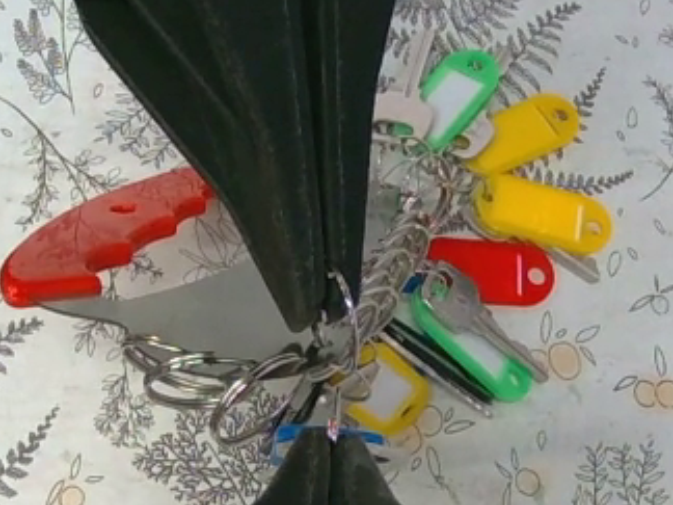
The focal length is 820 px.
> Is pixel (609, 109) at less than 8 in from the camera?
No.
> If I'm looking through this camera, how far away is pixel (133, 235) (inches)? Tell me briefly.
The camera sees pixel (133, 235) at a depth of 7.9 in.
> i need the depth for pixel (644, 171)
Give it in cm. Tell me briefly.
From the viewpoint of this photo, pixel (644, 171) is 29.7 cm away.
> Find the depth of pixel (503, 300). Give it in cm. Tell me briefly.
Along the camera's viewing axis, pixel (503, 300) is 26.9 cm out.
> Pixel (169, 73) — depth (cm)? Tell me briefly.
From where the picture was taken, pixel (169, 73) is about 16.0 cm away.
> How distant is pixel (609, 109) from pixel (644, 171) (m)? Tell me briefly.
Measured in 3D, the distance from pixel (644, 171) to pixel (609, 109) is 0.027 m.
